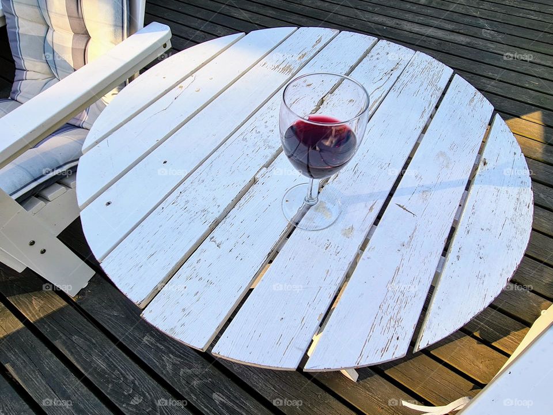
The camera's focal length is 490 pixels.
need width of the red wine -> 2.8 in
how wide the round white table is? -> 21.5 in
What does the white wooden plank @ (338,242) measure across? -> 2.7 in
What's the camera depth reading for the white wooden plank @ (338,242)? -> 22.0 in
